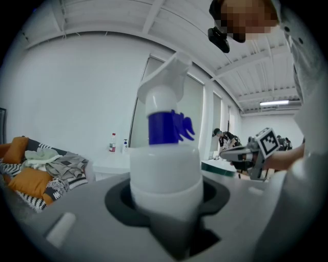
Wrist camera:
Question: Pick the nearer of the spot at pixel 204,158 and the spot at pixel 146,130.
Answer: spot at pixel 146,130

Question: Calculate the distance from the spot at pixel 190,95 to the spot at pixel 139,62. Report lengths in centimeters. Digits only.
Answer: 122

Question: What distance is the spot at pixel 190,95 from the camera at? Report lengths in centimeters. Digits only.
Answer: 162

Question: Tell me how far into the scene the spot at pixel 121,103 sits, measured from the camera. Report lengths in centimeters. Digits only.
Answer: 88

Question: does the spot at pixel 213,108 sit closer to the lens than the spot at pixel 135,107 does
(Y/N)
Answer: N

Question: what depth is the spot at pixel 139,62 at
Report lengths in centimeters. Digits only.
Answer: 95

